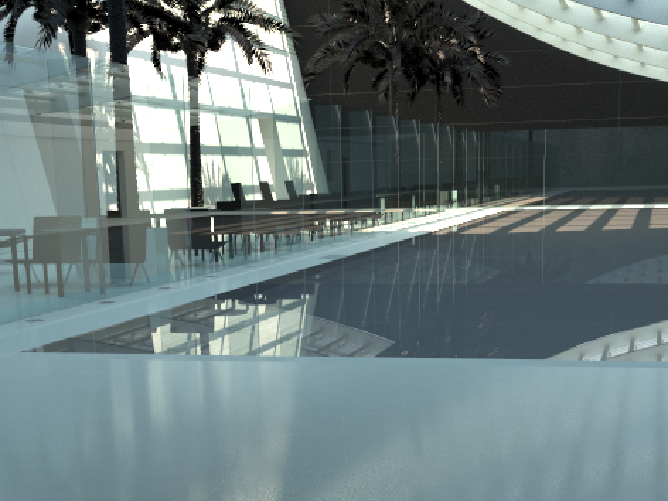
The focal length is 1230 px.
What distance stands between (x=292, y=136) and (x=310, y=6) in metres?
27.2

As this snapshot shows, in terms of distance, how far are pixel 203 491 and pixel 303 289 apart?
1016 centimetres

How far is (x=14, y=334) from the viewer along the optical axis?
1133 centimetres

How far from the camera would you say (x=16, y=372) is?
8892 millimetres

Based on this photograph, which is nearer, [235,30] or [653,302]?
[653,302]

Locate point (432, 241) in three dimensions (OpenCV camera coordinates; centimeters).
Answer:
(199, -15, 2548)

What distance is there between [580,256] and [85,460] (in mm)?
14964

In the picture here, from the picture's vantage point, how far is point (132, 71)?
1532cm

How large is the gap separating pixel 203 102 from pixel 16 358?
28.0 feet

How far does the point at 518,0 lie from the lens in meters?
33.8

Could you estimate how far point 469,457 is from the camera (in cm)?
587

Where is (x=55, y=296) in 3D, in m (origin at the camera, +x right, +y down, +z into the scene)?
(-2.94, 0.49, 13.15)

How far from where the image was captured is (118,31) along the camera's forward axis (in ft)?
58.0

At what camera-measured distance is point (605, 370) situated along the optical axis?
8.42 m

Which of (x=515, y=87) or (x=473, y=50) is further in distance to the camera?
(x=515, y=87)

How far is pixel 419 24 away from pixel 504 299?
931 inches

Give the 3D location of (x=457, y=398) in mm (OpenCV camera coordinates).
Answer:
(753, 894, 7471)

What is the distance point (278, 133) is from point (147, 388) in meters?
13.3

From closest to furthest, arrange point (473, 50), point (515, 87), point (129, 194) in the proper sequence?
point (129, 194) → point (473, 50) → point (515, 87)

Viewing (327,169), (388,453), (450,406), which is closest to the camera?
(388,453)

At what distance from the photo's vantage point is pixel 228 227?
60.9ft

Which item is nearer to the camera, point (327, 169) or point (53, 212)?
point (53, 212)

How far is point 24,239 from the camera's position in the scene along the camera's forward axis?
12561 millimetres
